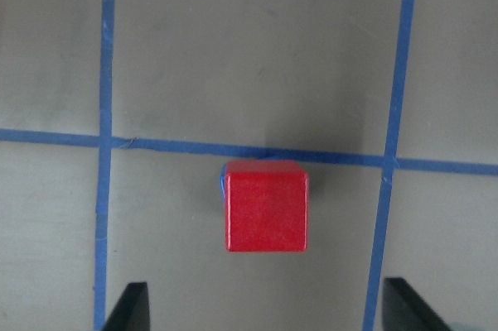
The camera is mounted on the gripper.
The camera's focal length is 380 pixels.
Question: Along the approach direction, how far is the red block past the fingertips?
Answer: 7.0 centimetres

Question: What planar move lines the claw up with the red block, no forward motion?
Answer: 0.7 centimetres right, 2.8 centimetres up

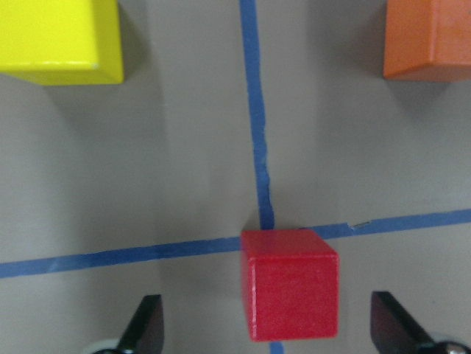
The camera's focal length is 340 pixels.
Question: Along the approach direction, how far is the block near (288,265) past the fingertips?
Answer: 2.0 centimetres

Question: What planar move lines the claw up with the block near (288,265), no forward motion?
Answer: 1.5 centimetres right, 0.9 centimetres up

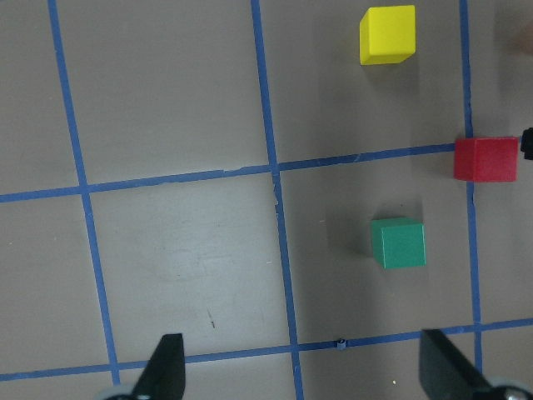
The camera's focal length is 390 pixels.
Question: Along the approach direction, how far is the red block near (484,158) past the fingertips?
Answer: 27.4 centimetres

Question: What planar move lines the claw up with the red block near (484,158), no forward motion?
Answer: 22.6 centimetres right, 7.6 centimetres up

